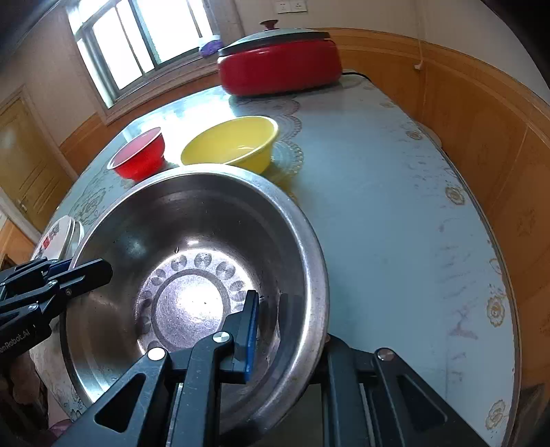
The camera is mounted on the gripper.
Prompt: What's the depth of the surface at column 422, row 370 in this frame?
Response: It's 9 cm away.

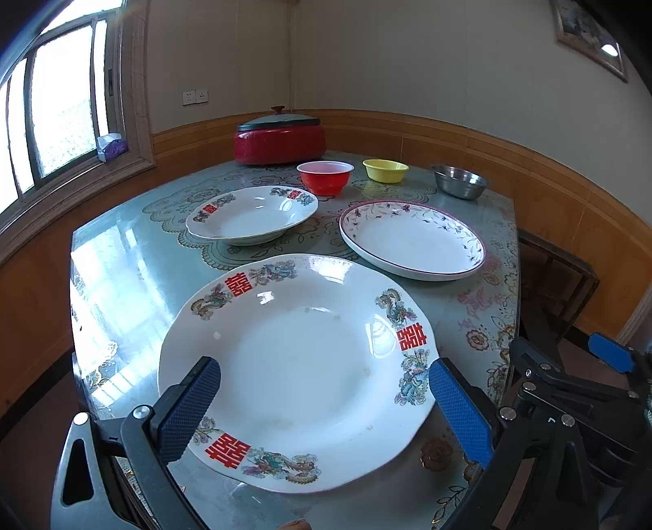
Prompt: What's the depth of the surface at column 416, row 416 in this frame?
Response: It's 12 cm away.

